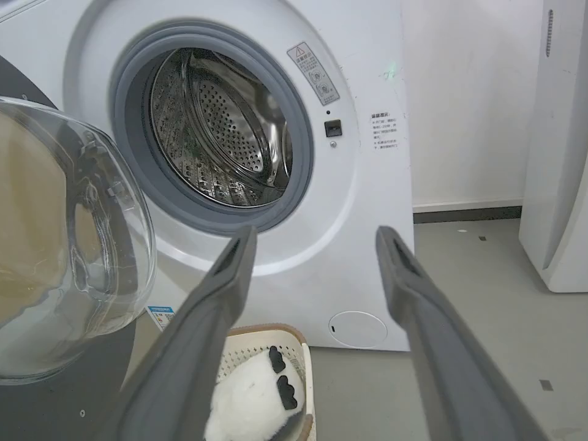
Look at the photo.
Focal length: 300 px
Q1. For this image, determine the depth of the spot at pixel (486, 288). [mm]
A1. around 708 millimetres

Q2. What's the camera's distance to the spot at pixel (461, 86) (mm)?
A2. around 750 millimetres

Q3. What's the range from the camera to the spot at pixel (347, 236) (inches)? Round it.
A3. around 19 inches

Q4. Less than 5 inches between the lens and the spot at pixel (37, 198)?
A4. no

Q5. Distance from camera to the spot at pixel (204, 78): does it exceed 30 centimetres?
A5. yes

